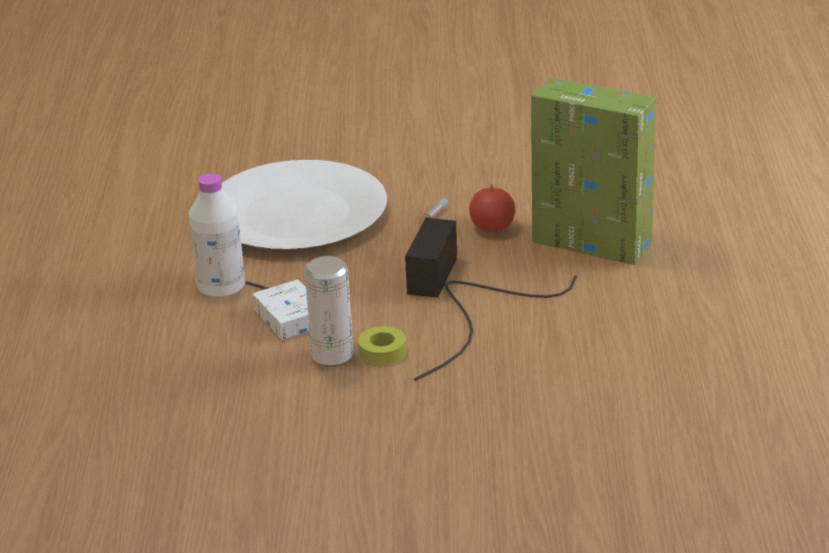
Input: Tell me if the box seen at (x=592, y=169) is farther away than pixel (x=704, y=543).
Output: Yes
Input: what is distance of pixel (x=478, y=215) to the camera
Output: Maybe 8.7 feet.
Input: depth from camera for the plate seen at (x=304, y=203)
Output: 9.0 feet from the camera.
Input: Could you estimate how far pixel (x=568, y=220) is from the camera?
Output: That's 8.5 feet.
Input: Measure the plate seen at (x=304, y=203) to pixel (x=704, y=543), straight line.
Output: 3.0 feet
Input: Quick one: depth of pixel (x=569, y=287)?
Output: 8.3 feet from the camera.
